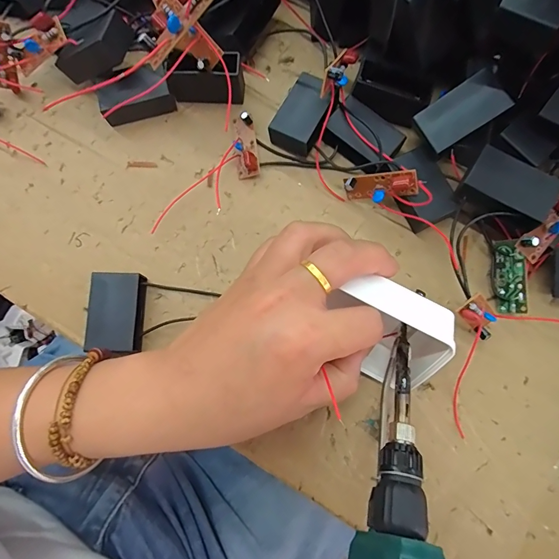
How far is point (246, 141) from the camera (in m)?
0.242
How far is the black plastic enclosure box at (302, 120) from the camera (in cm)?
24.7
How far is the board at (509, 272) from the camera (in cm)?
22.5
